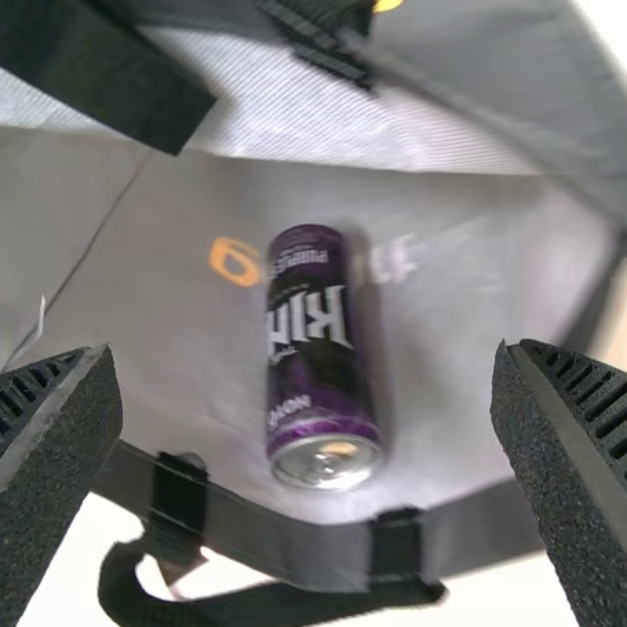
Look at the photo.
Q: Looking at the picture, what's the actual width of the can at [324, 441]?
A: 47 millimetres
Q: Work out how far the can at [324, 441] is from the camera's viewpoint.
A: Close to 245 millimetres.
